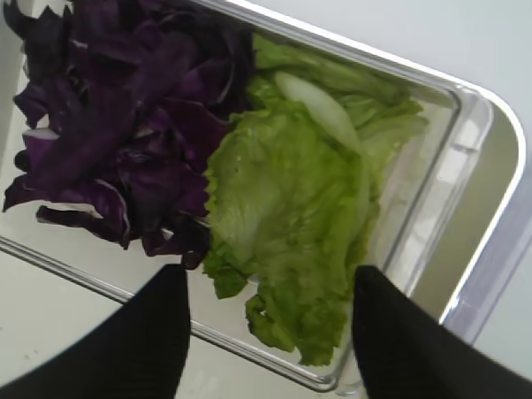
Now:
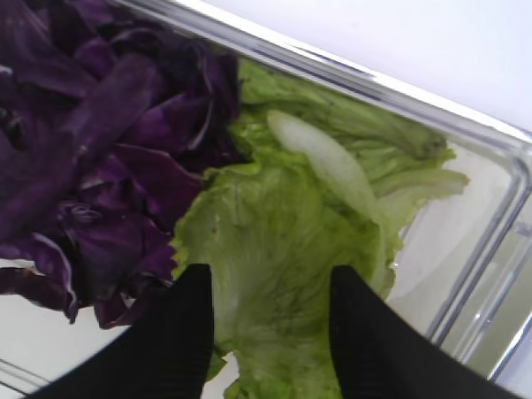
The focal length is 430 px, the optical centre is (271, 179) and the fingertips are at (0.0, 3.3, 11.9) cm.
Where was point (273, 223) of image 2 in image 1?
[281, 159]
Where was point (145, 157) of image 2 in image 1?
[184, 108]
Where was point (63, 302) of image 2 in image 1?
[118, 234]
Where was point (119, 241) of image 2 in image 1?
[162, 183]
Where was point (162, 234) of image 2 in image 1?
[195, 175]
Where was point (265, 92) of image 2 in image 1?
[273, 58]
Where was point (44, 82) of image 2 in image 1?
[111, 53]
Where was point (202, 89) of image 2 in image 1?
[227, 54]
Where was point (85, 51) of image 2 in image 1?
[141, 29]
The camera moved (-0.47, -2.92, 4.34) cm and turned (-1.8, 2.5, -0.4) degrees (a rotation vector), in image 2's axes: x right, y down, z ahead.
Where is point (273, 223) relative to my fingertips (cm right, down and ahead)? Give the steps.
Match in image 1: (281, 159)
Lens distortion: small
With the camera's turn undone = (281, 159) rotated by (1.8, -2.5, 0.4) degrees = (262, 145)
Parallax in y = 145 - 223 = -78 px
Pixels from centre = 145 - 179 = -34 px
Depth = (focal length * move down - pixels from centre * move ahead) / parallax = (430 * (-2.92) - (-34) * 4.34) / (-78) = (-1255.6 - (-147.56)) / (-78) = -1108.04 / (-78) = 14.2 cm
Right of the camera = (x - centre x) * depth / focal length = (273 - 271) * 14.2 / 430 = 0.1 cm
Down from the camera = (y - centre y) * depth / focal length = (223 - 179) * 14.2 / 430 = 1.5 cm
Offset = (right, down, depth) - fingertips = (0.1, 1.5, 14.2) - (0.0, 3.3, 11.9) = (0.1, -1.8, 2.3) cm
Between the fingers? no
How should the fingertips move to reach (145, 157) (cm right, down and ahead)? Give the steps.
Match in image 1: (184, 108)
Lens distortion: small
With the camera's turn undone = (184, 108) rotated by (1.8, -2.5, 0.4) degrees = (164, 93)
Parallax in y = 93 - 157 = -64 px
Pixels from centre = 93 - 179 = -86 px
Depth = (focal length * move down - pixels from centre * move ahead) / parallax = (430 * (-2.92) - (-86) * 4.34) / (-64) = (-1255.6 - (-373.24)) / (-64) = -882.36 / (-64) = 13.8 cm
Right of the camera = (x - centre x) * depth / focal length = (145 - 271) * 13.8 / 430 = -4.0 cm
Down from the camera = (y - centre y) * depth / focal length = (157 - 179) * 13.8 / 430 = -0.7 cm
Offset = (right, down, depth) - fingertips = (-4.0, -0.7, 13.8) - (0.0, 3.3, 11.9) = (-4.0, -4.0, 1.9) cm
Between the fingers? no
